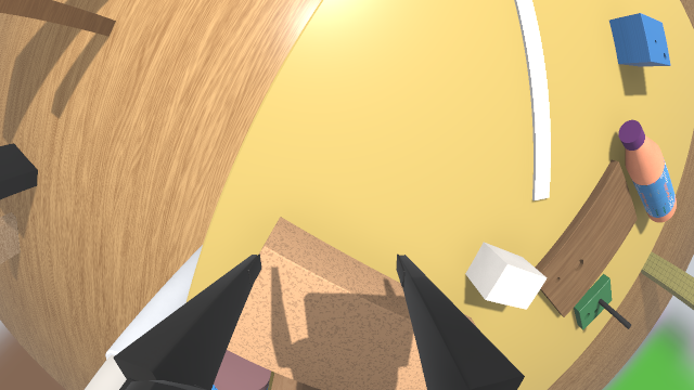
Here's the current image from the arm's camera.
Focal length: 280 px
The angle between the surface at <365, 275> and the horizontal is 90 degrees.
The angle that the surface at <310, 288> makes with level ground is 0 degrees.
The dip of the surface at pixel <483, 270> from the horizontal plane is 90 degrees.
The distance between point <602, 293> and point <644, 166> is 17.4 cm.
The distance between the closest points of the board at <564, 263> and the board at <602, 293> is 1.6 cm.
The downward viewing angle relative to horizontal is 74 degrees.
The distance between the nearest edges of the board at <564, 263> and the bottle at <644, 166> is 0.8 cm.
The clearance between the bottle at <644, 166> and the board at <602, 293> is 10.0 cm.
